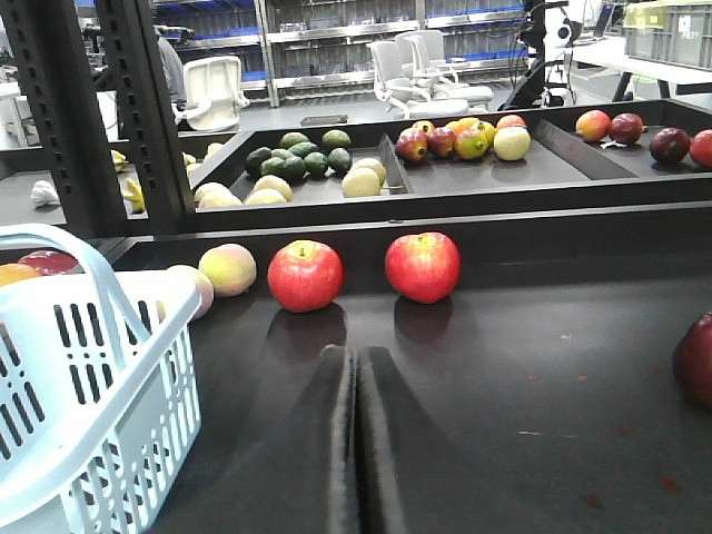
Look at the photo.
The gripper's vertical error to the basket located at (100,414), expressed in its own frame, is 5.3 in down.
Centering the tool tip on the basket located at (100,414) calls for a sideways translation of 5.7 in to the left.
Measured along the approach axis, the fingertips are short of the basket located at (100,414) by 6.6 in.
